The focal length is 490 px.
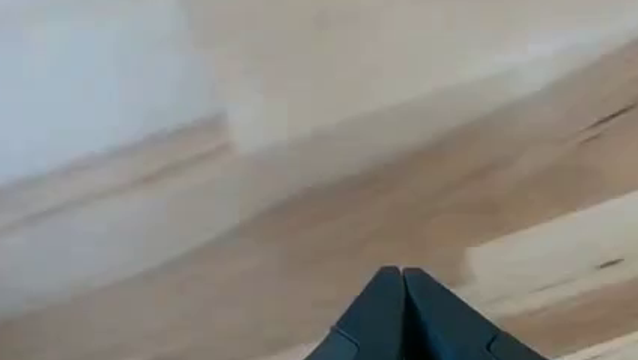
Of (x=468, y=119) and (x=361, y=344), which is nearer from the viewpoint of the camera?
(x=361, y=344)

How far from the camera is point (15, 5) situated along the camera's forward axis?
0.373 feet

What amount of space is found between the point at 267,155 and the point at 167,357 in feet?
0.208

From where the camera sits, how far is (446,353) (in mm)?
67

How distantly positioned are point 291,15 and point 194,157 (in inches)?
1.59

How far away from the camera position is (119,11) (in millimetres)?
114

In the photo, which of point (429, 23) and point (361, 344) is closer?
point (361, 344)

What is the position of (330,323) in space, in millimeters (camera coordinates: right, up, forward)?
(3, -40, 133)

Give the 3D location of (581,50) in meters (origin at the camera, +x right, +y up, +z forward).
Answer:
(0.064, 0.032, 0.115)

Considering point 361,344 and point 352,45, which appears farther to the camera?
point 352,45

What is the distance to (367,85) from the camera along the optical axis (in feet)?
0.385

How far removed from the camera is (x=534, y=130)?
4.72 inches

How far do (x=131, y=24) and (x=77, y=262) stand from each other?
0.061 meters

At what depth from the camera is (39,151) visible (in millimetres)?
121

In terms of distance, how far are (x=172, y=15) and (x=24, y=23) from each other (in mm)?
32

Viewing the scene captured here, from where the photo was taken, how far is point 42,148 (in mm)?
121

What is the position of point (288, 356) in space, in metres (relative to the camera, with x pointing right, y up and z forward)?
(-0.008, -0.049, 0.135)

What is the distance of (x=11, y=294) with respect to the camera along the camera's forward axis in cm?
13.0

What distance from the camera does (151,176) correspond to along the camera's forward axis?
4.83 inches

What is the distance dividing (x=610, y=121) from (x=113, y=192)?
126 mm

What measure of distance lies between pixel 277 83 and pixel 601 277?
10.3cm
